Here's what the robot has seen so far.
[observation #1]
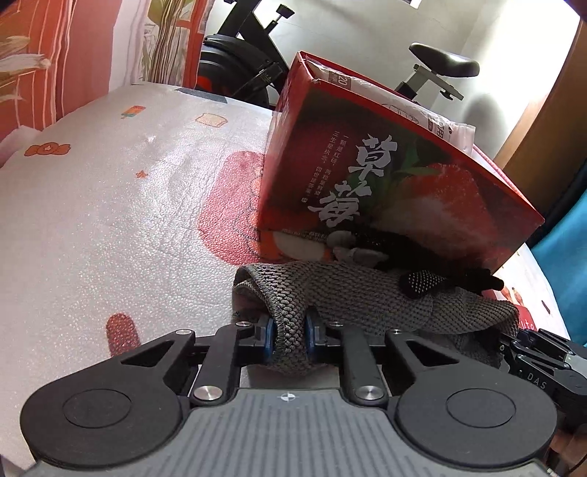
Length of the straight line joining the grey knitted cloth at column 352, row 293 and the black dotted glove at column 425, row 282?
0.066 m
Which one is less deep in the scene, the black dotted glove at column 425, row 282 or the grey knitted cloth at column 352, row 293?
The grey knitted cloth
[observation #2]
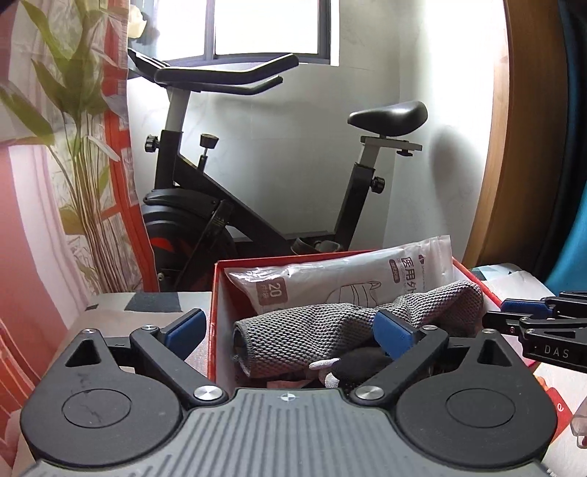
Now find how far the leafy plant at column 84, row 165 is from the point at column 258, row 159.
0.701 m
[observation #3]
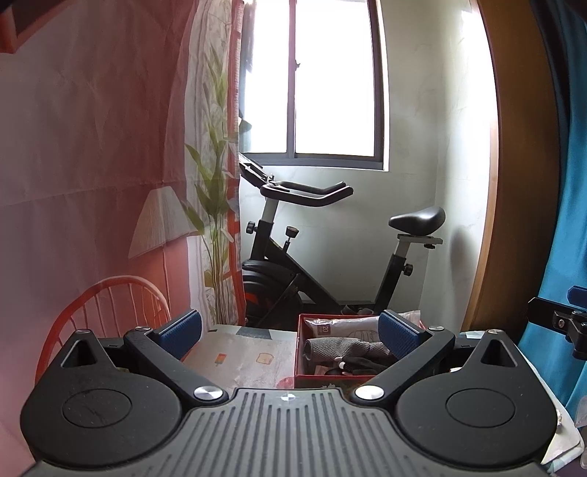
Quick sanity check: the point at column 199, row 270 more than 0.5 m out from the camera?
Yes
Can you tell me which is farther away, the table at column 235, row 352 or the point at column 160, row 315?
The table at column 235, row 352
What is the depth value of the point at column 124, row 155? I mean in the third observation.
0.383 m
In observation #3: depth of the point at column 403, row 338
0.108 m
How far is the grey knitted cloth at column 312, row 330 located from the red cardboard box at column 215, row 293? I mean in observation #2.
0.099 m
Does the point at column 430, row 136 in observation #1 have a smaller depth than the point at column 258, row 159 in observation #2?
Yes
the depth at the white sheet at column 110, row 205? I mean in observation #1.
0.186 m
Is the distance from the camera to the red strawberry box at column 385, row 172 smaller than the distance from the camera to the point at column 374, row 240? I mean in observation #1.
Yes
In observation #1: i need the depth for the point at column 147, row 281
0.159 m
